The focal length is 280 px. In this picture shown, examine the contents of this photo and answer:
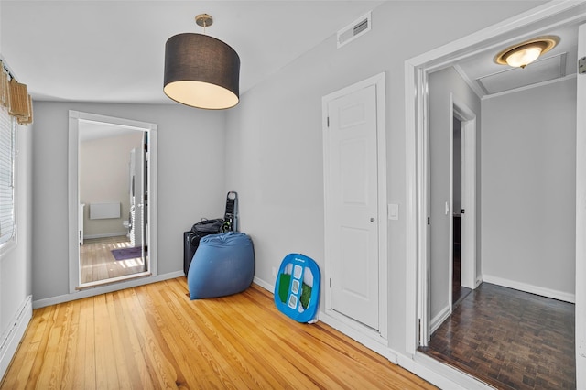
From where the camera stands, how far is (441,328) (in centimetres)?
241

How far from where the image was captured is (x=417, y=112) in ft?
6.15

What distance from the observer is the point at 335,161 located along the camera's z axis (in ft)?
7.89

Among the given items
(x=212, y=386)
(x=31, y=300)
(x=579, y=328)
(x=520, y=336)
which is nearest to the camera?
(x=579, y=328)

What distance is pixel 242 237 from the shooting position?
3.47m

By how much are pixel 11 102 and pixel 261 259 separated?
8.88ft

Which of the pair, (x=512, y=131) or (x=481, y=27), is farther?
(x=512, y=131)

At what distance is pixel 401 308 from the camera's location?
6.46 feet

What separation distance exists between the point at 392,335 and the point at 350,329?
15.5 inches

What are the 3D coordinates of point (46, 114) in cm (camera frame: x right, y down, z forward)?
(-272, -88, 305)

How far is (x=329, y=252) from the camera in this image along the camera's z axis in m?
2.51

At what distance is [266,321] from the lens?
262cm

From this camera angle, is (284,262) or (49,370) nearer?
(49,370)

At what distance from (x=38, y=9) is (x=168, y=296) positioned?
2.80m

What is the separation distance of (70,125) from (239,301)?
2781mm

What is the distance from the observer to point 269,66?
9.73 ft

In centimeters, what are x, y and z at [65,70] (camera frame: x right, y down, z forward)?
(-200, -109, 243)

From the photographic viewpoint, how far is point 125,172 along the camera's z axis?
23.4 ft

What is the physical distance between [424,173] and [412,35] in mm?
931

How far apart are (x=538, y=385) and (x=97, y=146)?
331 inches

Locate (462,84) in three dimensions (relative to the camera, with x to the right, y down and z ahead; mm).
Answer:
(1812, -1177, 2953)

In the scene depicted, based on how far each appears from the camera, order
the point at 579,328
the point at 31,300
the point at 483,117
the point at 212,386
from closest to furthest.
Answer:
the point at 579,328 → the point at 212,386 → the point at 31,300 → the point at 483,117

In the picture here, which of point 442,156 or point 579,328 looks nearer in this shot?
point 579,328
